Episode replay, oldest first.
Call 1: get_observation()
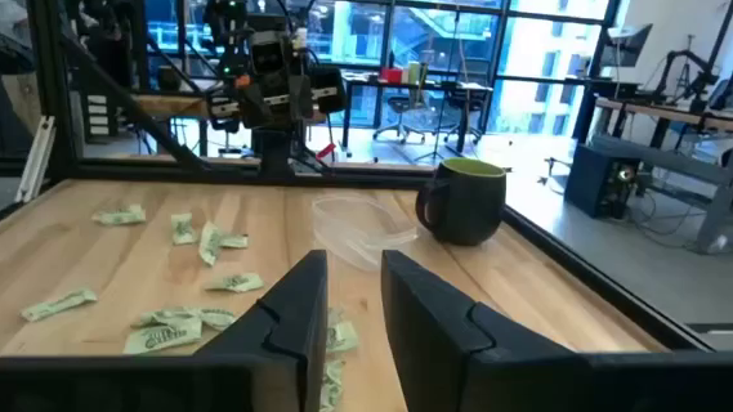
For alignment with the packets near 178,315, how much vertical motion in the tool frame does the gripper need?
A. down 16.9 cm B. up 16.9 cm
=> A
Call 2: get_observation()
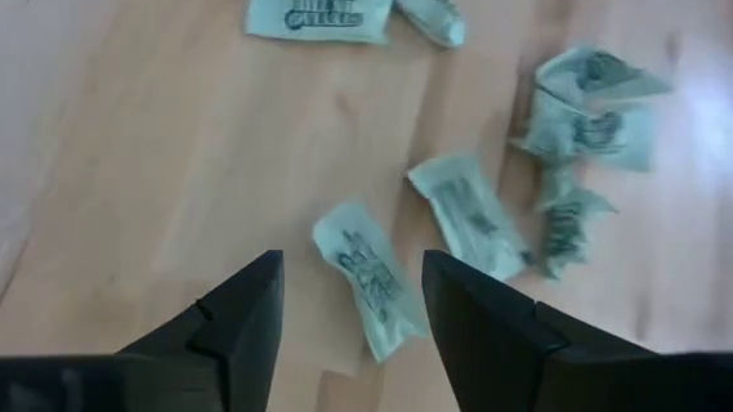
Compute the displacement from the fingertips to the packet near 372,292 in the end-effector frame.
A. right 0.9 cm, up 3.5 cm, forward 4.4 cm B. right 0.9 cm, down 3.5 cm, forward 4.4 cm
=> B
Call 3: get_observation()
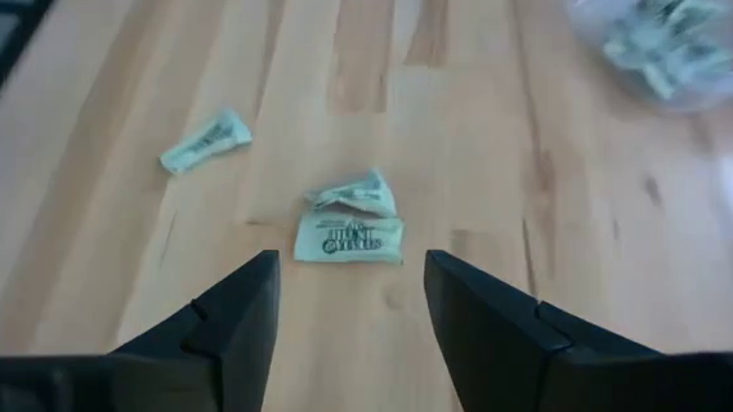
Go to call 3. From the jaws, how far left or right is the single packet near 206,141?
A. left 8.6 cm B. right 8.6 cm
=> A
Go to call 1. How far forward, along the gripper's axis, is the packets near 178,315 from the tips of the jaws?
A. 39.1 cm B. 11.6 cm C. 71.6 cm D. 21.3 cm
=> D
